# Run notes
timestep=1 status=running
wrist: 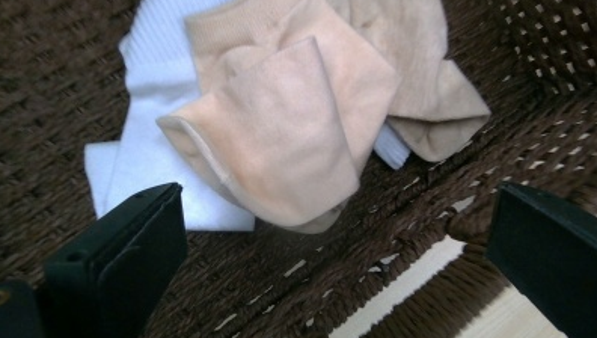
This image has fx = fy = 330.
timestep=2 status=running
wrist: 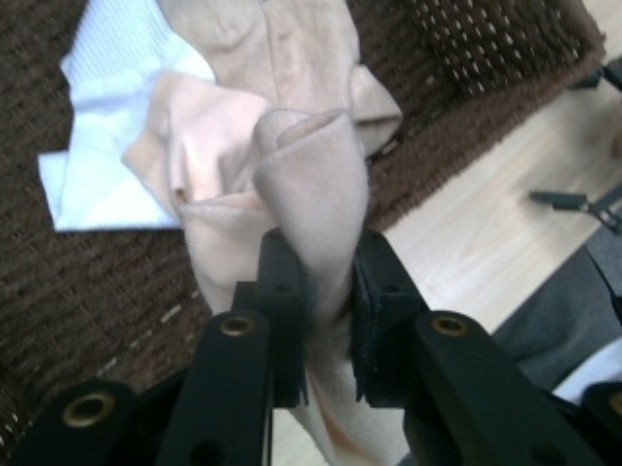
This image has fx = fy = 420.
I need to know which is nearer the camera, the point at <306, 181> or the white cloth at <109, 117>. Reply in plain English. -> That would be the point at <306, 181>.
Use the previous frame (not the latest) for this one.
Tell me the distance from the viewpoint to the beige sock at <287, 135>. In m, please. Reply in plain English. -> Looks like 0.156 metres.
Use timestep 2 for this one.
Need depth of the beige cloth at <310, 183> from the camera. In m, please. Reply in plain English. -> The beige cloth at <310, 183> sits about 0.097 metres away.
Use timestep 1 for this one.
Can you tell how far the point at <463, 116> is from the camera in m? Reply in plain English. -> Looks like 0.196 metres.
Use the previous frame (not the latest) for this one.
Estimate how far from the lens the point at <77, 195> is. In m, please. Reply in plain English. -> 0.183 metres, roughly.
